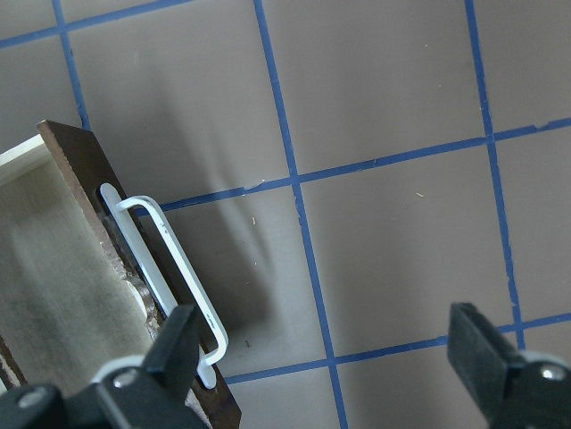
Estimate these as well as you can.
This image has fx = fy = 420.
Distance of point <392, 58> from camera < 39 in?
Yes
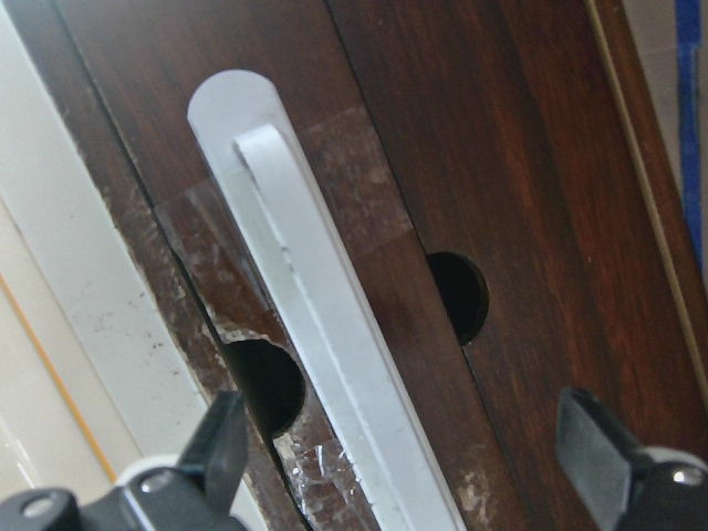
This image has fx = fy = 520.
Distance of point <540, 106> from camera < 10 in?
Yes
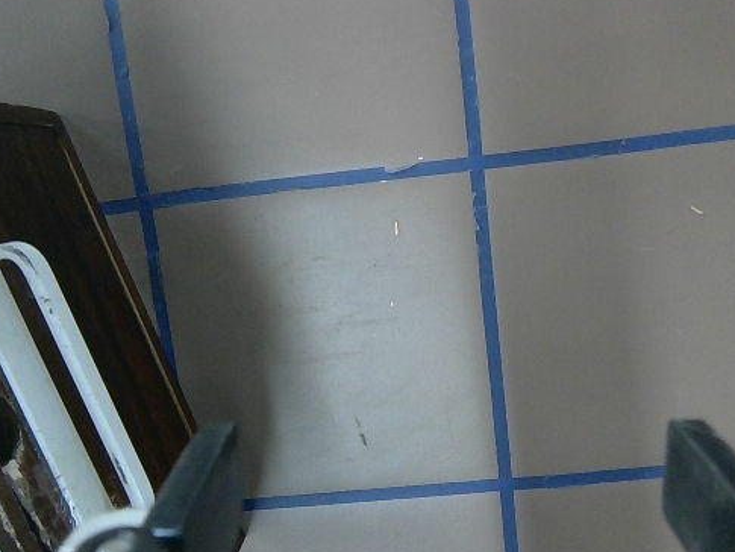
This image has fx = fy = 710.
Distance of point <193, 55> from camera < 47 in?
Yes
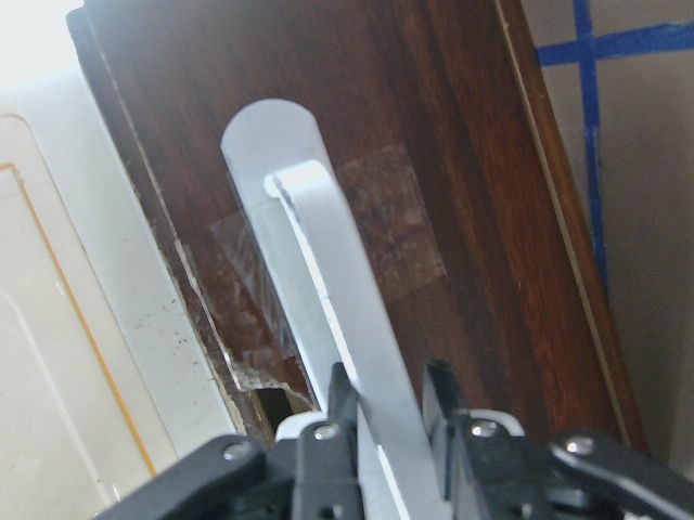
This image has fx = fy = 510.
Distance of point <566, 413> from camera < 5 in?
No
